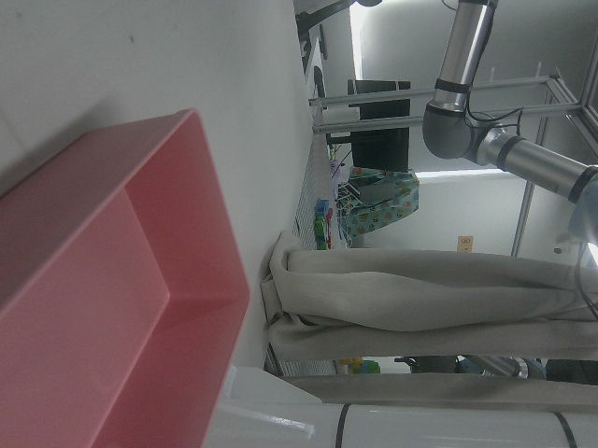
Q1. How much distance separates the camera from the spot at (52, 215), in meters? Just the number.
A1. 0.252

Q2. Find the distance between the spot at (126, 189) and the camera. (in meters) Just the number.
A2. 0.439

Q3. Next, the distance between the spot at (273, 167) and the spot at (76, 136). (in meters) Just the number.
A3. 0.672

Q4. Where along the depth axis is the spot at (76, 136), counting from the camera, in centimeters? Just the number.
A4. 37.5

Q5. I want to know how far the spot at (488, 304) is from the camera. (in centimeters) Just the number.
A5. 85.3

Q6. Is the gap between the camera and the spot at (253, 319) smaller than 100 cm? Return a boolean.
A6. true

